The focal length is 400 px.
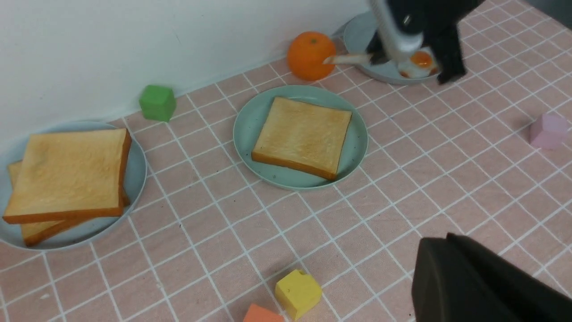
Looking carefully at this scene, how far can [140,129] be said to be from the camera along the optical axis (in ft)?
1.942

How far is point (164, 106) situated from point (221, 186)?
5.79 inches

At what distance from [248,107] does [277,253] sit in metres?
0.230

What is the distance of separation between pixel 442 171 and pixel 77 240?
483mm

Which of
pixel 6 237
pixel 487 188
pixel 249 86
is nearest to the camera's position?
pixel 6 237

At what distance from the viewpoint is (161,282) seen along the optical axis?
45.2cm

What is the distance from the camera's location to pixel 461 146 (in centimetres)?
61.0

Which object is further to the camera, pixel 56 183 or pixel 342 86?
pixel 342 86

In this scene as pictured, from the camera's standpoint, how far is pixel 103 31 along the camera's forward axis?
50.0 centimetres

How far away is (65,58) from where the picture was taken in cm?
49.8

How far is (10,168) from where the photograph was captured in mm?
516

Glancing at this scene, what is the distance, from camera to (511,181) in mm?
573

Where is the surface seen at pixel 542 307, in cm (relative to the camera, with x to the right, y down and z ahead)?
(5.0, 2.8, 7.9)

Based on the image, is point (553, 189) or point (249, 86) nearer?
point (553, 189)

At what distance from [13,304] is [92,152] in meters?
0.184

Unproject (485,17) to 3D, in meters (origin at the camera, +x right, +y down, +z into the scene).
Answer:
(0.404, -0.307, 0.838)

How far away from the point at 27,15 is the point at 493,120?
2.136ft

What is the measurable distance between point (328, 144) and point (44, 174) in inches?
13.81

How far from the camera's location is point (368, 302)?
452 mm

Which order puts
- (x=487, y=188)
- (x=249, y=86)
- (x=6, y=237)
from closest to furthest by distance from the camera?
(x=6, y=237) < (x=487, y=188) < (x=249, y=86)

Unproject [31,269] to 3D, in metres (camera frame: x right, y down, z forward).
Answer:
(-0.288, 0.116, 0.453)

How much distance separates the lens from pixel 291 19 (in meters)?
0.651

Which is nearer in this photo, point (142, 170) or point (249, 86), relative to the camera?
point (142, 170)
